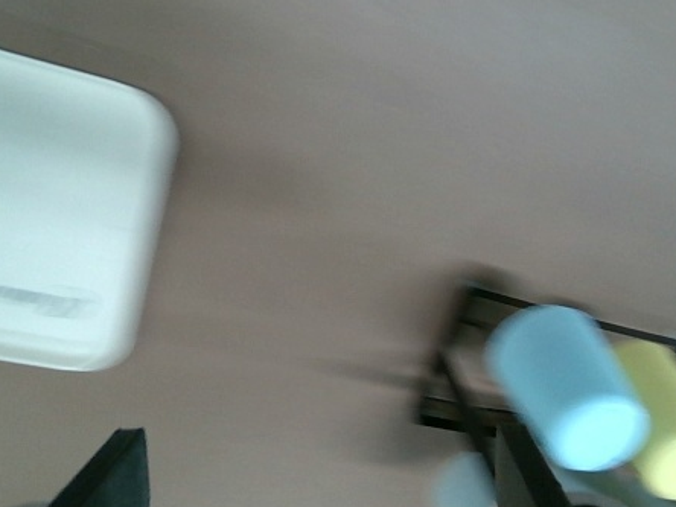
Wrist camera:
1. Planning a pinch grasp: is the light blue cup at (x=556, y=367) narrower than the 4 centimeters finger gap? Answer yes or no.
No
